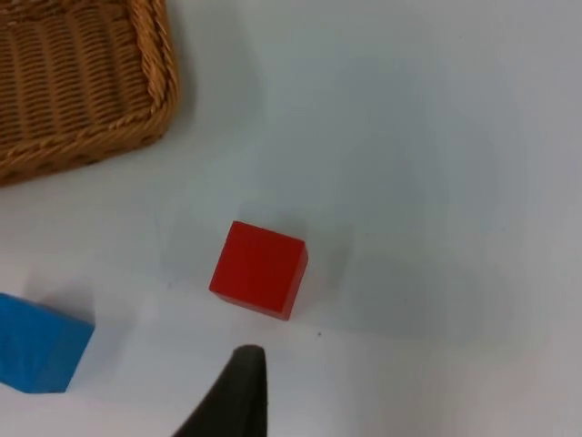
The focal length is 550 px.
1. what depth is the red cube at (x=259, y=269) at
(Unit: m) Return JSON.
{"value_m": 0.345}
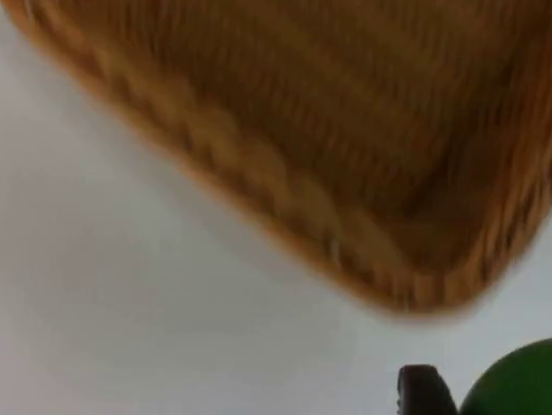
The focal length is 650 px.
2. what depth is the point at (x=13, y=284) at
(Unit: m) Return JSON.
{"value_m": 0.264}
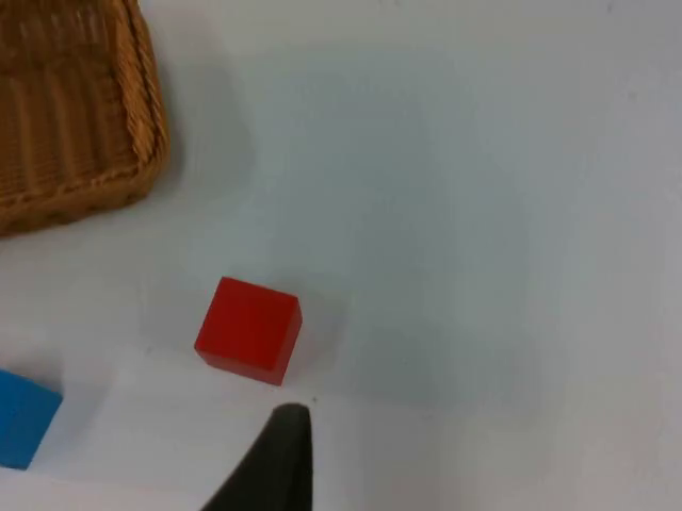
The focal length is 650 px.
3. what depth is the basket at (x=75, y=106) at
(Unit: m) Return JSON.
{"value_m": 0.488}
